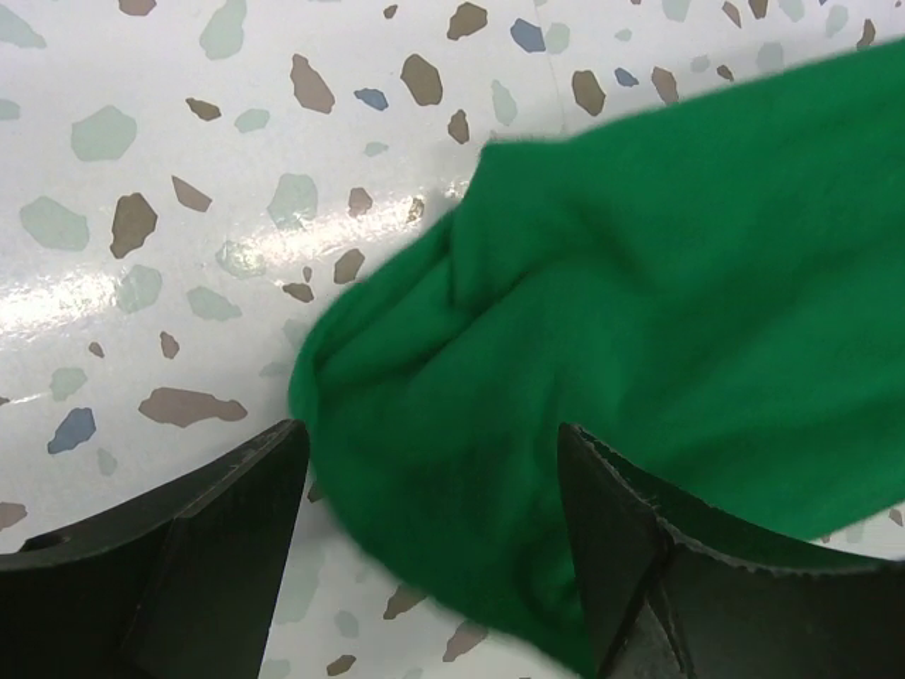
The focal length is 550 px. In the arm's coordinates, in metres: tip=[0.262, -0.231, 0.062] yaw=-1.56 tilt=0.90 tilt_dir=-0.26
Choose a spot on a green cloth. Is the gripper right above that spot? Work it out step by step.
Green cloth: pixel (673, 279)
Going straight down, the gripper lands at: (399, 418)
Offset right in the picture ≈ 0.098 m
Offset up in the picture ≈ 0.049 m
Picture right, in the arm's axes = (cos(yaw), sin(yaw)) = (cos(-1.56), sin(-1.56)) = (0.011, -1.000)
Picture up, in the arm's axes = (-sin(yaw), cos(yaw)) = (1.000, 0.011)
Move = offset right * picture right + offset up * picture up = 0.098 * (0.011, -1.000) + 0.049 * (1.000, 0.011) = (0.050, -0.097) m
Target = tip + move = (0.262, -0.231) + (0.050, -0.097) = (0.312, -0.328) m
Distance to move = sqrt(0.050^2 + (-0.097)^2) = 0.109 m
Lined up (within 0.02 m)? 0.109 >= 0.02, so no
